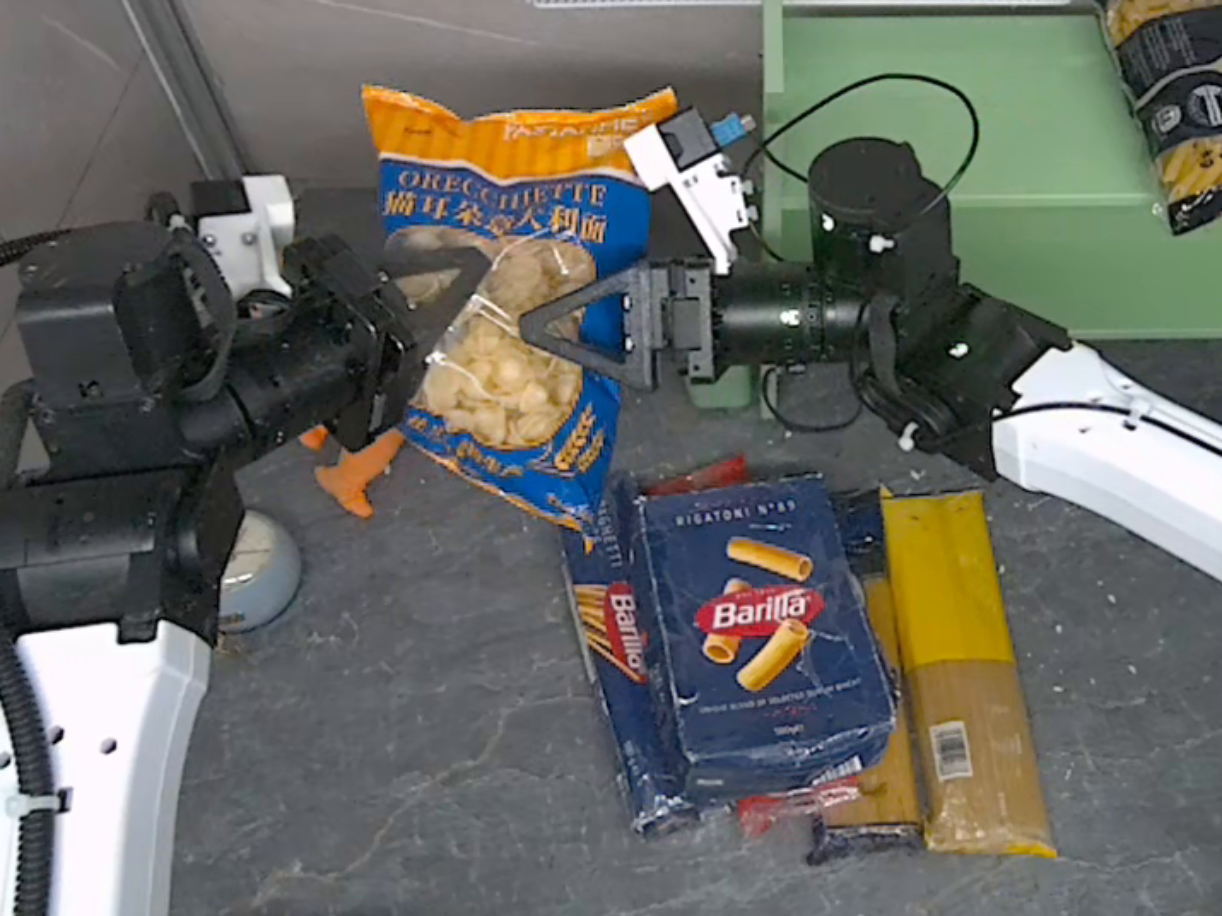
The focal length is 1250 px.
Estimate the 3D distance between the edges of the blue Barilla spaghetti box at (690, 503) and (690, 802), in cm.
20.0
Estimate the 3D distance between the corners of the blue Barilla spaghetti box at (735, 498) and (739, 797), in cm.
20.3
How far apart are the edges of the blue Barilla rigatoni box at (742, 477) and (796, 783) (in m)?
0.212
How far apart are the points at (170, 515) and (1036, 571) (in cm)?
67.7
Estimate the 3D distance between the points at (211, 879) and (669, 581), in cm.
35.9
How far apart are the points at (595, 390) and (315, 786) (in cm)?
41.2
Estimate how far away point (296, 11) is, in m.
1.111
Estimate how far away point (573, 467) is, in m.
0.671
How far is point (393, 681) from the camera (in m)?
0.917
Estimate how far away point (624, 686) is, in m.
0.875
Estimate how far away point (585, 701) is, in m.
0.890
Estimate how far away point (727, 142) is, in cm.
67.5
